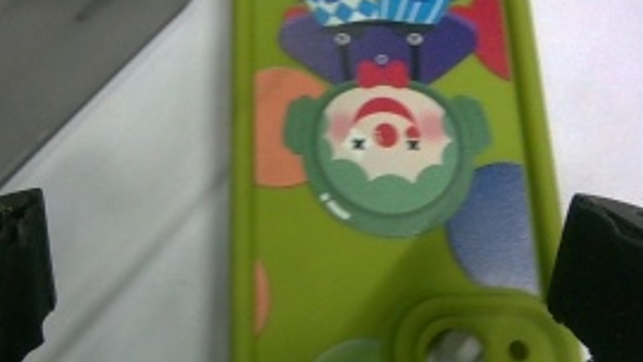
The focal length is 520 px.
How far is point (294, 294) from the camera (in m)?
0.115
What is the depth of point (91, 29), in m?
0.140
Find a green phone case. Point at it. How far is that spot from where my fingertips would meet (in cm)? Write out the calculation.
Where the fingertips would meet: at (296, 227), depth: about 11.4 cm
Green phone case: at (408, 360), depth: about 11.0 cm
Ahead = object depth - fingertip depth = 11.0 - 11.4 = -0.4 cm
Right of the fingertips: about 2.4 cm
Down from the fingertips: about 2.8 cm
Distance = sqrt(ahead^2 + right^2 + down^2) = sqrt((-0.4)^2 + 2.4^2 + 2.8^2) = 3.7 cm
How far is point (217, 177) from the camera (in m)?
0.132
